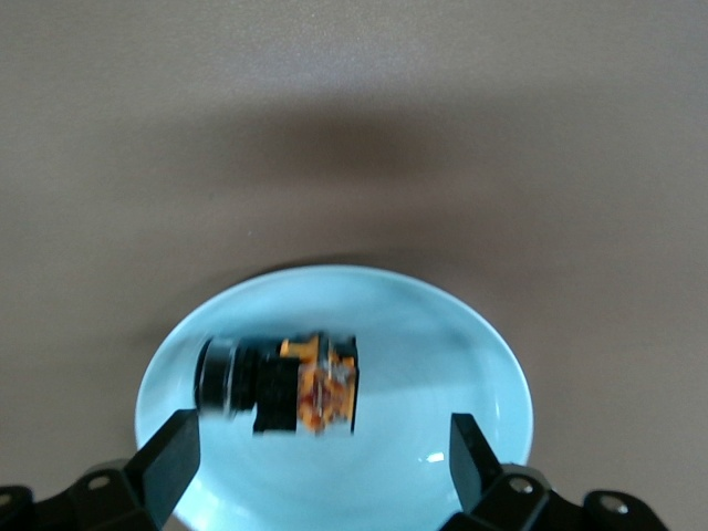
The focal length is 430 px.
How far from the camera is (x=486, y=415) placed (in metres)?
0.212

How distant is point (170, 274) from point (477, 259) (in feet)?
0.441

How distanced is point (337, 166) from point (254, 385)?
0.317 feet

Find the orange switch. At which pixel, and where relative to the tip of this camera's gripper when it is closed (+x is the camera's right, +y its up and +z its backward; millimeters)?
(291,383), offset (-16, 12, -13)

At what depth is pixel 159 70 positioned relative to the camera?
157 millimetres

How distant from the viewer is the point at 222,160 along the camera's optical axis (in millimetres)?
170

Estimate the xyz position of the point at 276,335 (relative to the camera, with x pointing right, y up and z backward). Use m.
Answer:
(-0.037, -0.031, -0.195)

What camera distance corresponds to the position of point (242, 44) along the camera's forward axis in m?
0.154

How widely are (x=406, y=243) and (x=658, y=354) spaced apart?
0.140 m

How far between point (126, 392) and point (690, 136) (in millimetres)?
275

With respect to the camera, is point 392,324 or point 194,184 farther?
point 392,324

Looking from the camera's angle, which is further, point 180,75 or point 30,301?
point 30,301

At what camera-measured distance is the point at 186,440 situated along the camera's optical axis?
0.138 m

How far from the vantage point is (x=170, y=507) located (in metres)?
0.125

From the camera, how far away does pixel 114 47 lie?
153 mm

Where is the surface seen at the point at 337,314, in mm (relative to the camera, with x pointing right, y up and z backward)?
(-8, -21, -193)

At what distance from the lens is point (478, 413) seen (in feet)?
0.701
